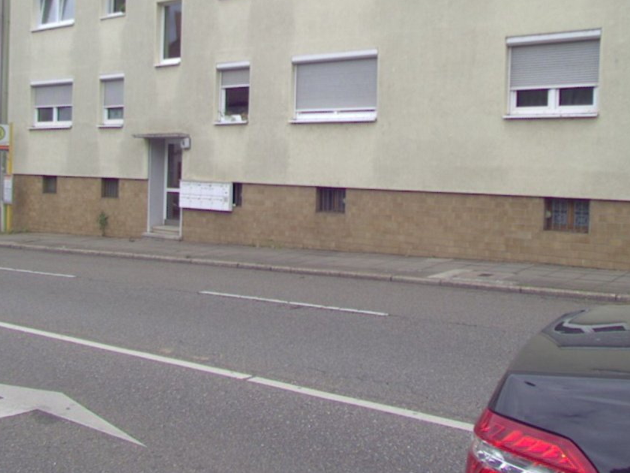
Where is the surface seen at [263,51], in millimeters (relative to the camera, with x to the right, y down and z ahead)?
(-1142, -4012, 16420)

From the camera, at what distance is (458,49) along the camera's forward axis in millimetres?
13548

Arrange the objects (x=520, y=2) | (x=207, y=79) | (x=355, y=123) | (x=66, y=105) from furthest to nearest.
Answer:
(x=66, y=105), (x=207, y=79), (x=355, y=123), (x=520, y=2)

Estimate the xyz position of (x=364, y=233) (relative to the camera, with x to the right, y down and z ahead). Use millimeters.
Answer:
(1006, -54, 15099)

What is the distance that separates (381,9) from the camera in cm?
1449

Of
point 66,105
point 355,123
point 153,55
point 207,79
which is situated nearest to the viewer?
point 355,123

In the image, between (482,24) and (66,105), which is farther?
(66,105)

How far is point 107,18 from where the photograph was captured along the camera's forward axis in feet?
65.1

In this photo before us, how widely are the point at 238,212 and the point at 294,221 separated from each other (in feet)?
5.57

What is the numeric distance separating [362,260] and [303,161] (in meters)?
2.87

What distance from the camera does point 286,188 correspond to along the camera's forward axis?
53.4 feet

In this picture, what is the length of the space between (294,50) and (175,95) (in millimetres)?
3865

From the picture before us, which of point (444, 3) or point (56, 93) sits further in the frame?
point (56, 93)

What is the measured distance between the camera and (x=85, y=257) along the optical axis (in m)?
16.8

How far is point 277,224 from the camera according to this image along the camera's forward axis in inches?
650

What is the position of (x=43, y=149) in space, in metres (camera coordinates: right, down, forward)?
(-8.08, -2.52, 21.93)

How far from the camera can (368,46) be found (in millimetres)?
14744

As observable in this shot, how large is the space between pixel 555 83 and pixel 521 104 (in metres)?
0.84

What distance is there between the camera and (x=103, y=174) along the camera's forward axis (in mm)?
20100

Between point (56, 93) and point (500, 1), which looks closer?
point (500, 1)

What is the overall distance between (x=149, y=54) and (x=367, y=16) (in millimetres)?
6748

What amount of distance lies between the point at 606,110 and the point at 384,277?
4424mm

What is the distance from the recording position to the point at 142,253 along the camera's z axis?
55.6 ft
